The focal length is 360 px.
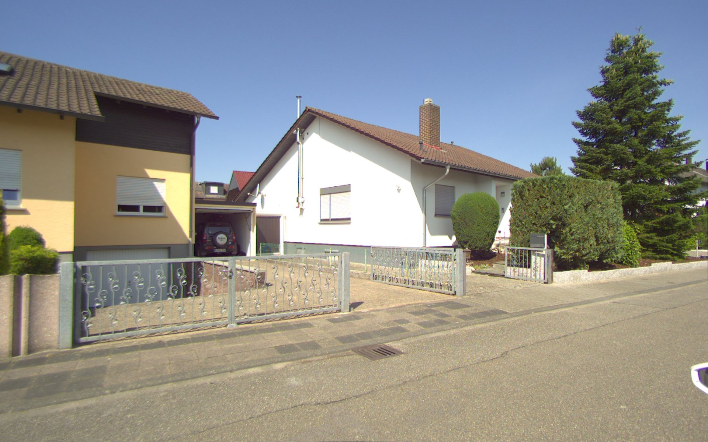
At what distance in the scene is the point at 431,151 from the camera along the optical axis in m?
12.7

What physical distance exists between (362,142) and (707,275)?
1261cm

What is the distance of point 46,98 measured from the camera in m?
7.99

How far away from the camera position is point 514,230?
1127cm

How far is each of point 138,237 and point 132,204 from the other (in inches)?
43.7

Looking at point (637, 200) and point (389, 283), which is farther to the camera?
point (637, 200)

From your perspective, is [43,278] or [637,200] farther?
[637,200]

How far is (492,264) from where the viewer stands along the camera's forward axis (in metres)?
11.7

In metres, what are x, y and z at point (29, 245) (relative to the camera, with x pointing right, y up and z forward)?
(-5.62, -0.37, 6.23)

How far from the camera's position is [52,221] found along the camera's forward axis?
28.8ft

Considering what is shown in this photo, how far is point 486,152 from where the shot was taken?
23170mm

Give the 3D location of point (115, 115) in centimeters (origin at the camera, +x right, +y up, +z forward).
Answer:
(-808, 350, 1219)

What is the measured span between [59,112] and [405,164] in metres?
10.3

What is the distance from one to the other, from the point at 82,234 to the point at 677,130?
2442cm

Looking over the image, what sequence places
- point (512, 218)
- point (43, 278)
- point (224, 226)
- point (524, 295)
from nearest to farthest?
point (43, 278) → point (524, 295) → point (512, 218) → point (224, 226)

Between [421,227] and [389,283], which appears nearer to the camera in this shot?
[389,283]

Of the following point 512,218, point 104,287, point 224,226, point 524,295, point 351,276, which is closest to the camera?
point 524,295

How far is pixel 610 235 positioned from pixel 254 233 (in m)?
15.8

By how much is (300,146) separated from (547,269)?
13527 millimetres

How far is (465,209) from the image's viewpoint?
1322 cm

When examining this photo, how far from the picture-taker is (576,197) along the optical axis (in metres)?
10.6

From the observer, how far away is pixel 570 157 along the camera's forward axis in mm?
17886

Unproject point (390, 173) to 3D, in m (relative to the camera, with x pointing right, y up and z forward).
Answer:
(1.34, 1.91, 14.33)
